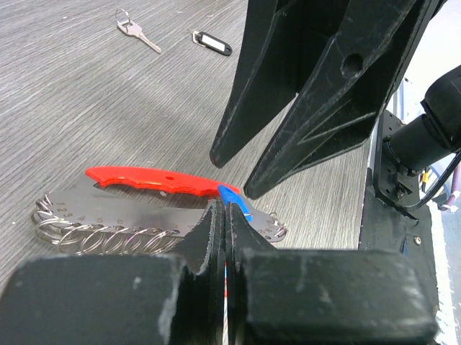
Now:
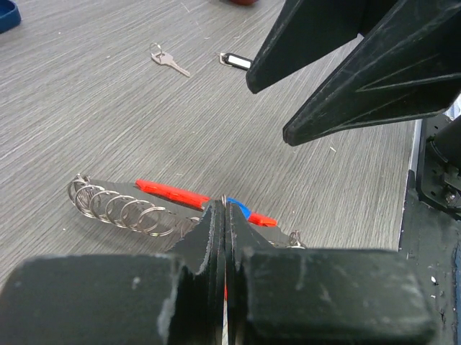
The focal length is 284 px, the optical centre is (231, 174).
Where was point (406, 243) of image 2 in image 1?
[365, 237]
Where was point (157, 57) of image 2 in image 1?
[124, 26]
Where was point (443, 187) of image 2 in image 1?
[395, 186]
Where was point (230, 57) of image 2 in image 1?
[204, 36]
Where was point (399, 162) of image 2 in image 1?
[359, 160]
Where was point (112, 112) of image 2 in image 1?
[72, 85]
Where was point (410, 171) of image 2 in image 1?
[368, 169]
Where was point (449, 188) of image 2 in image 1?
[400, 187]
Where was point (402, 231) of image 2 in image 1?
[361, 225]
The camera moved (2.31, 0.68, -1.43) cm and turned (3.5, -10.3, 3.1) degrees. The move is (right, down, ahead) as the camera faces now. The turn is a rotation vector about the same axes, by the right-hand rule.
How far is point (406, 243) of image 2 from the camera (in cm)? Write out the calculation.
In image 1: (365, 237)
Lens distortion: small
Corrected for the turn = (365, 237) rotated by (-3.5, 10.3, -3.1) degrees = (441, 254)
Shift in x = 441 - 406 = 35 px
Pixels from centre = 441 - 231 = 210 px
Depth = (focal length × move right - pixels from centre × move ahead) / shift = (284 × 2.31 - 210 × (-1.43)) / 35 = (656.04 - (-300.3)) / 35 = 956.34 / 35 = 27.3 cm
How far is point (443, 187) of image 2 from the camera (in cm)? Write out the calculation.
In image 1: (395, 186)
Lens distortion: small
Corrected for the turn = (395, 186) rotated by (-3.5, 10.3, -3.1) degrees = (474, 195)
Shift in x = 474 - 443 = 31 px
Pixels from centre = 474 - 231 = 243 px
Depth = (focal length × move right - pixels from centre × move ahead) / shift = (284 × 2.31 - 243 × (-1.43)) / 31 = (656.04 - (-347.49)) / 31 = 1003.53 / 31 = 32.4 cm
